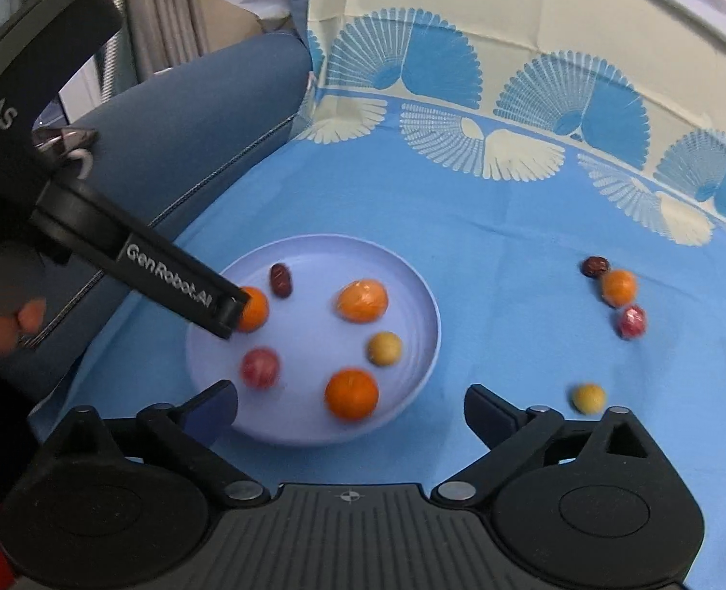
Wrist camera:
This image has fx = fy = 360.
Operator: distance from camera to point (58, 385) in inches? Answer in JSON.
Robot: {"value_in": 9.1}
Operator: I need the actual distance from point (152, 445) to point (58, 385), not the on-screen one. Answer in inches. Answer in JSON.
Robot: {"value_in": 10.9}
Operator: how much further is point (199, 139) than point (349, 356) from the cam
Answer in inches. Answer in JSON.
Robot: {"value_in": 3.8}
Operator: Need the farther of point (100, 137) and point (152, 445) from the camera. Answer in JSON.
Robot: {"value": "point (100, 137)"}
Operator: Distance of point (100, 137) relative to point (349, 356) in inches? Answer in JSON.
Robot: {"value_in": 12.3}
Operator: Quick one: depth of point (178, 333) in inches? Answer in JSON.
Robot: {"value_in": 11.3}
Operator: Find the distance between point (178, 333) and point (495, 342). Answer in inches. Answer in JSON.
Robot: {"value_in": 10.7}
